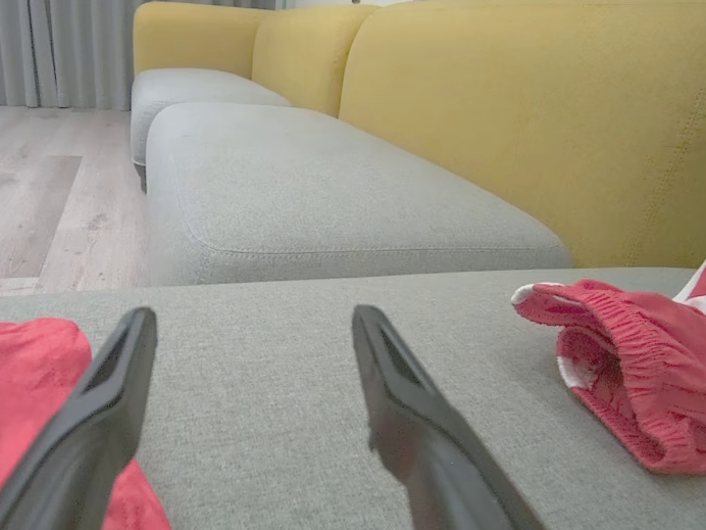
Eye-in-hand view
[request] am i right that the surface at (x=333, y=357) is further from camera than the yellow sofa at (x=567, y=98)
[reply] No
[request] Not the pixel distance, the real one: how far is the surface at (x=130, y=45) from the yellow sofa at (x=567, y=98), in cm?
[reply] ~309 centimetres
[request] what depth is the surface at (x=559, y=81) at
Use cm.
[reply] Estimated at 85 centimetres.
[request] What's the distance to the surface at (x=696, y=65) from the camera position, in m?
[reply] 0.68 metres, roughly.
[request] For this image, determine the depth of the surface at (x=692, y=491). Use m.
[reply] Roughly 0.26 metres from the viewpoint.
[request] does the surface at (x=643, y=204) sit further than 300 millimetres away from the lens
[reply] Yes
